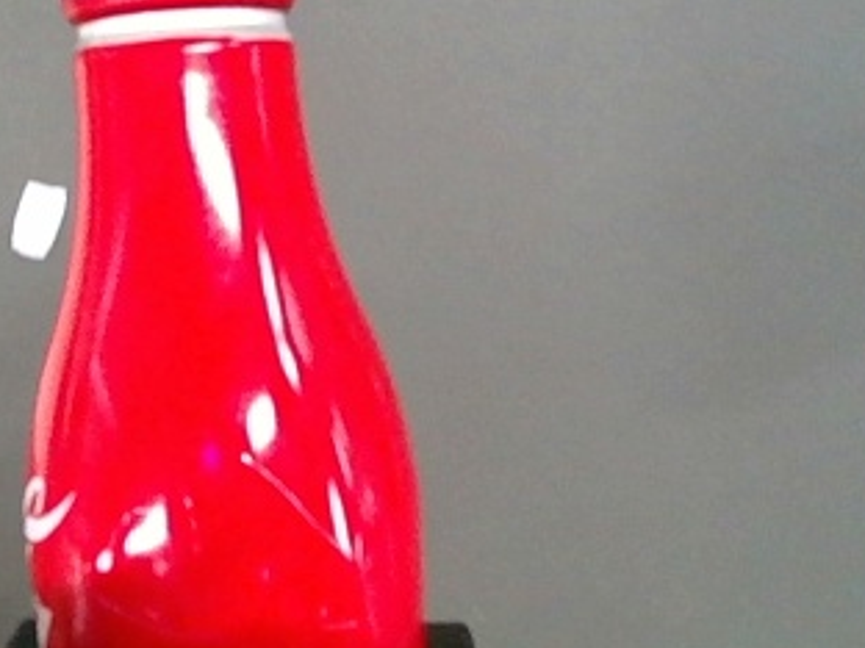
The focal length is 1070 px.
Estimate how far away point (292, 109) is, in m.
0.123
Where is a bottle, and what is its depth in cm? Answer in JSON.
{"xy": [220, 508], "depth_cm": 11.6}
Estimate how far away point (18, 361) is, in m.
0.473
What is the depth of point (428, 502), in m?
0.516
